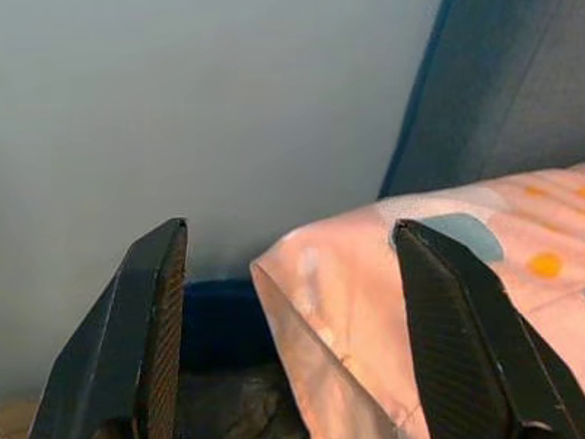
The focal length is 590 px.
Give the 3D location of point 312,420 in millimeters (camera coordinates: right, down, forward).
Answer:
(10, 111, 344)

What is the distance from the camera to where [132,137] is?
426 mm

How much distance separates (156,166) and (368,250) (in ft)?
0.707

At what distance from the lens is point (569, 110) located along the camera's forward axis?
0.354 meters

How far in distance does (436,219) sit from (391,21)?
0.537 feet

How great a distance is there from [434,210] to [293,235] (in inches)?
2.96

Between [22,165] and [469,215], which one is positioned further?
[22,165]

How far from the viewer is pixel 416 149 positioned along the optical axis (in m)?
0.464

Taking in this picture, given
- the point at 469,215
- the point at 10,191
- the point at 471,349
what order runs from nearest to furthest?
the point at 471,349 < the point at 469,215 < the point at 10,191

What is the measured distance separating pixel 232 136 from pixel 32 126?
5.70 inches

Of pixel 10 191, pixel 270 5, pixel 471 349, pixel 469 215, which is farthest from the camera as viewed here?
pixel 10 191

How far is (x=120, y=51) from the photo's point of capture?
0.364 meters

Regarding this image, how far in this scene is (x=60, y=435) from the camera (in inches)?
2.63

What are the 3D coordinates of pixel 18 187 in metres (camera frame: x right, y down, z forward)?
(-0.210, -0.024, 0.439)

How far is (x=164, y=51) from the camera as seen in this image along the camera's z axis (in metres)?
0.372

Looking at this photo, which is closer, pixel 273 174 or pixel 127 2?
pixel 127 2

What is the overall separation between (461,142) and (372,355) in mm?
170

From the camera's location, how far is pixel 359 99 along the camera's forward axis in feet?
1.479

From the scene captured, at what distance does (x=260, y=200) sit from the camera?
0.520 meters

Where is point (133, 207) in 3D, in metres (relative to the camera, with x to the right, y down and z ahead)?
(-0.133, -0.010, 0.489)

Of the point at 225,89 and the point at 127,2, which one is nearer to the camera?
the point at 127,2

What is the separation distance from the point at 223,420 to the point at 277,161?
0.956ft

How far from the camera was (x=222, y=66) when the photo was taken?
0.394 metres
